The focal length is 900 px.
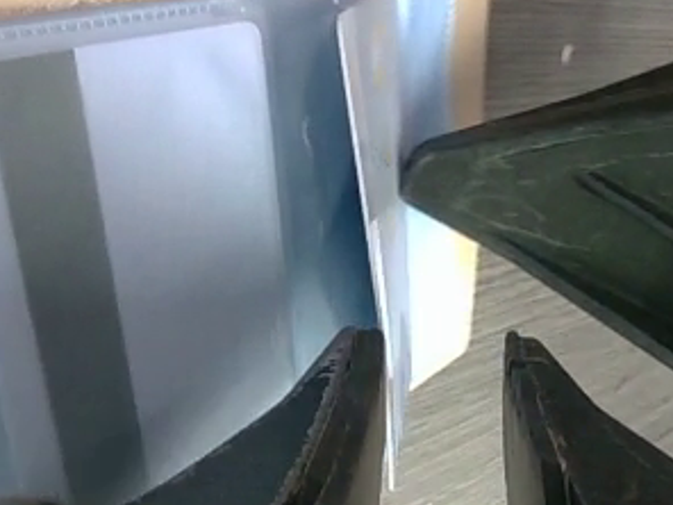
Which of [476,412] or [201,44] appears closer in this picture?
[201,44]

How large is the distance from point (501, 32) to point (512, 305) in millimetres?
81

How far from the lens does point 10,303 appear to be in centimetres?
14.4

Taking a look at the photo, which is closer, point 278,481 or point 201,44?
point 278,481

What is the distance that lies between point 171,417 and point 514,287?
0.390 ft

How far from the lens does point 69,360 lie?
153 millimetres

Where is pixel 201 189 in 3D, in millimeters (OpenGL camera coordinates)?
(-23, 11, -161)

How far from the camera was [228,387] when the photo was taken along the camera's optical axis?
178mm

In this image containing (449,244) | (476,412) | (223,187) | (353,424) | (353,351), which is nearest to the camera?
(353,424)

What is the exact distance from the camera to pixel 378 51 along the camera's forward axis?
6.97 inches

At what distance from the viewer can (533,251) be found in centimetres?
18.8

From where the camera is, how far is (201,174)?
0.524ft

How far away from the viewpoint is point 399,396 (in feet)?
0.689

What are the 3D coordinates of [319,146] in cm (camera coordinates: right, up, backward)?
(-0.3, 2.1, -17.7)

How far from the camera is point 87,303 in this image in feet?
0.498

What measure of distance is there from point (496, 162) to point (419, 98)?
2.6cm

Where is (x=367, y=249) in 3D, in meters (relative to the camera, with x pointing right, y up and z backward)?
(0.007, 0.001, -0.193)

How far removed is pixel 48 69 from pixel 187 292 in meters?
0.047

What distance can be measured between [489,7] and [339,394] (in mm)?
128

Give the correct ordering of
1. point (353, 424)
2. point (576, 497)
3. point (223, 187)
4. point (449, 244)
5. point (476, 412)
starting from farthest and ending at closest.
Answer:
point (476, 412) → point (449, 244) → point (223, 187) → point (353, 424) → point (576, 497)

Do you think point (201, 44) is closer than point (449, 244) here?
Yes

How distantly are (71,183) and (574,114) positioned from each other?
9.5cm

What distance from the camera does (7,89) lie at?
0.134 metres
